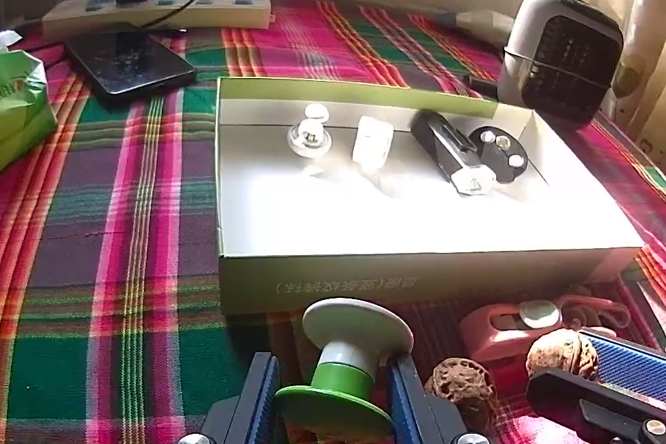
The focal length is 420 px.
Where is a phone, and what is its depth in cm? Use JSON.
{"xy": [126, 66], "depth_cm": 28.0}
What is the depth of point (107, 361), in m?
0.146
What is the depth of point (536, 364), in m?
0.135
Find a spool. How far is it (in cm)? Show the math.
Position in the image: (356, 334)
Opposite edges: (328, 438), (361, 300)
Size in pixels = sqrt((361 - 328)^2 + (438 - 300)^2) = 142 px
True size ≈ 3.9 cm
Distance from the camera = focal length * true size / size in pixels = 420 * 3.9 / 142 = 11.5 cm
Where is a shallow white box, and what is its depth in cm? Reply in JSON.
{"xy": [306, 232], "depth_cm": 20.7}
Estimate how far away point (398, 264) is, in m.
0.162
